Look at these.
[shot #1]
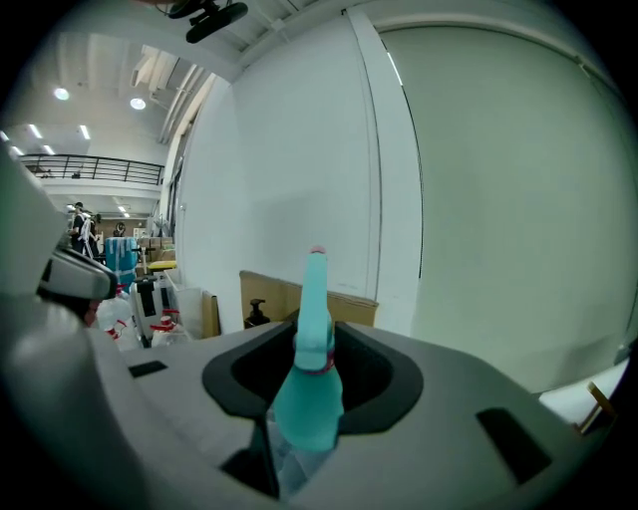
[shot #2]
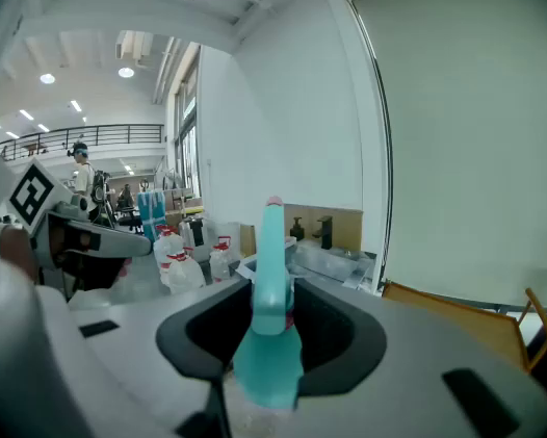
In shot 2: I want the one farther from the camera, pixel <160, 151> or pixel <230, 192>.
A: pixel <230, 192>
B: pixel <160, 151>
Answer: B
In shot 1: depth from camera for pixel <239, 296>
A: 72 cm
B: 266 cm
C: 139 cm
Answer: A
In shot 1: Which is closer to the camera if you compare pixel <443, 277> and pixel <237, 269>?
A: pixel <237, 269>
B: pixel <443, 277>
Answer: B
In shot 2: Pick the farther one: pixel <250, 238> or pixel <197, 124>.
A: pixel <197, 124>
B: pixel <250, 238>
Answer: A
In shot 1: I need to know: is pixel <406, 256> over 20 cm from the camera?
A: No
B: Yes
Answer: B
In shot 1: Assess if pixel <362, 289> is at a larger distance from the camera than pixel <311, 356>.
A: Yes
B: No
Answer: A
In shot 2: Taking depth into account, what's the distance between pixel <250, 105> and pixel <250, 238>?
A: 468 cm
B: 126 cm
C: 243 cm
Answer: B
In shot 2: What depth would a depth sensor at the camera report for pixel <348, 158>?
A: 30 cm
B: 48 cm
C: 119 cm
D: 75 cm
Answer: D
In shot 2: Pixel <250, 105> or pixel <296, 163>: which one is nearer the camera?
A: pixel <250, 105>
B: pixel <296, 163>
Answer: B
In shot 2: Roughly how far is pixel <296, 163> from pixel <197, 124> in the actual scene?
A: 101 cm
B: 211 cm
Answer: B
